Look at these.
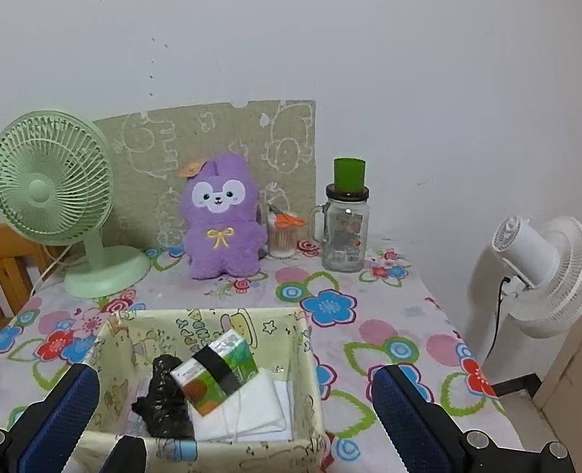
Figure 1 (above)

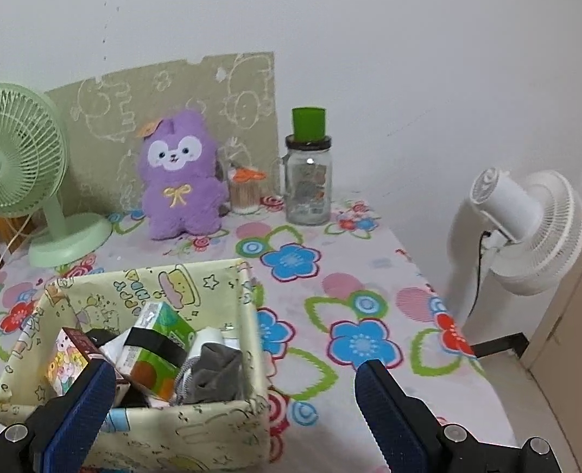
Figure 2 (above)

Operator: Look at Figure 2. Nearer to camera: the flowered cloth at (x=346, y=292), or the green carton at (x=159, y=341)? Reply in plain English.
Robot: Out of the flowered cloth at (x=346, y=292) and the green carton at (x=159, y=341), closest to the camera is the green carton.
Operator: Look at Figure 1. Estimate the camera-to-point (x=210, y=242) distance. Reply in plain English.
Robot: From the lens, point (x=210, y=242) is about 0.530 m away.
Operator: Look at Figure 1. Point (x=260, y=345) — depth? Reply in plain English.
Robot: Measured from the camera, point (x=260, y=345) is 0.319 m away.
